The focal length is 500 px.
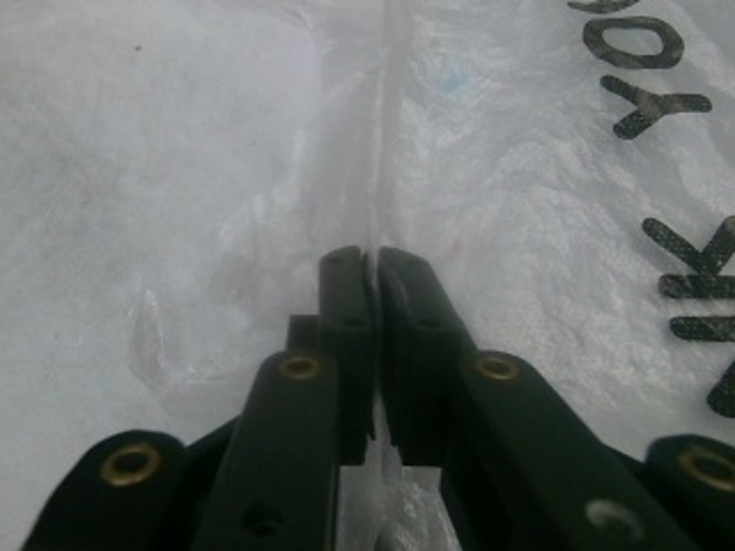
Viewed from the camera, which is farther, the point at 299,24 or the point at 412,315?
the point at 299,24

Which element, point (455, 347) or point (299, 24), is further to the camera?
point (299, 24)

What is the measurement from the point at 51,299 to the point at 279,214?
5.7cm

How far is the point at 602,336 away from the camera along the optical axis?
0.376 ft

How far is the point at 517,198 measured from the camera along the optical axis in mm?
132

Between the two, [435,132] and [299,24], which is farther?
[299,24]

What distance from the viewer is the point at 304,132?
13.7 centimetres

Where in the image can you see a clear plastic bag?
(132, 148)

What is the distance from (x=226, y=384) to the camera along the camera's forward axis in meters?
0.103

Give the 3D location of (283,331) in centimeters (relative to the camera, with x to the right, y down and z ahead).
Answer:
(-1.7, 1.1, 9.8)

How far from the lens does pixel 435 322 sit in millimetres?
77

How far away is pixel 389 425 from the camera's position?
8.1 centimetres

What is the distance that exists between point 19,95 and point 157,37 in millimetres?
46

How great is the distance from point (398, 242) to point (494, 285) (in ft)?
0.088

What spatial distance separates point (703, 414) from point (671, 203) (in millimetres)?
55

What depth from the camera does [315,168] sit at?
0.399ft

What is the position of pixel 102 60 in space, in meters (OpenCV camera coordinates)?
(-0.084, -0.068, 0.151)

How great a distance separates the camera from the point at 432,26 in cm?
16.4
